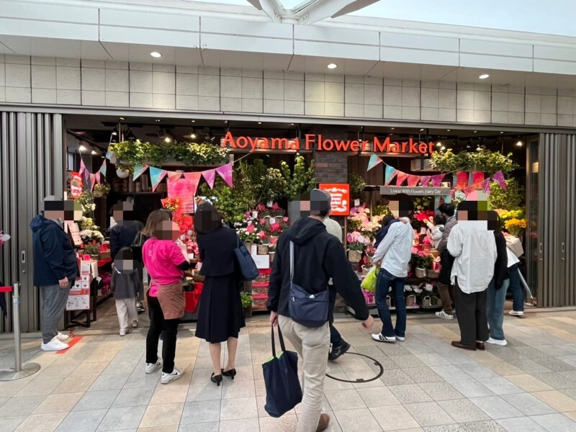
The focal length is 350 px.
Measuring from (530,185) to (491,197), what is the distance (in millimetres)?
671

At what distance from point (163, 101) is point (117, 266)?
2.60m

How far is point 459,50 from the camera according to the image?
5.36 m

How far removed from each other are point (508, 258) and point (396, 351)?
2.33 m

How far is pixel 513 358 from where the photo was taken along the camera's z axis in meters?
4.19

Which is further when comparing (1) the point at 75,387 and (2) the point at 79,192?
(2) the point at 79,192

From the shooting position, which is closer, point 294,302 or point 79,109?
point 294,302

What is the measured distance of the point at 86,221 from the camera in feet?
20.2

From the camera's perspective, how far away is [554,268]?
638 centimetres

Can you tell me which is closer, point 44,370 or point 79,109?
point 44,370

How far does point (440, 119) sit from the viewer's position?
606cm

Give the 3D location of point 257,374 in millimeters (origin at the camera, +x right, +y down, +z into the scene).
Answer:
(-335, 1736, 3775)

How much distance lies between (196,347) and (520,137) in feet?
23.0

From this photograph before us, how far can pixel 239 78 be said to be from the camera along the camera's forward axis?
551 cm

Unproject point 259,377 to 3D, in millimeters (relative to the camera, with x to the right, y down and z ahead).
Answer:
(-306, 1738, 3713)

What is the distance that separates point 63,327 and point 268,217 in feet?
11.4

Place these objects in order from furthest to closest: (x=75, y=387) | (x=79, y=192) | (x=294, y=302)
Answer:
(x=79, y=192) > (x=75, y=387) > (x=294, y=302)

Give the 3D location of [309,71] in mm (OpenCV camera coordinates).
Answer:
(346, -2354, 5629)

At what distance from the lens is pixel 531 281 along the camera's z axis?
257 inches

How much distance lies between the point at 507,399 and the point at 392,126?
14.0ft

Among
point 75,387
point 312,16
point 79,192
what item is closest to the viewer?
point 75,387

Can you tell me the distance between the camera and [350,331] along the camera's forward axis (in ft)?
16.8

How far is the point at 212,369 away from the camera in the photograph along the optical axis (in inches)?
153
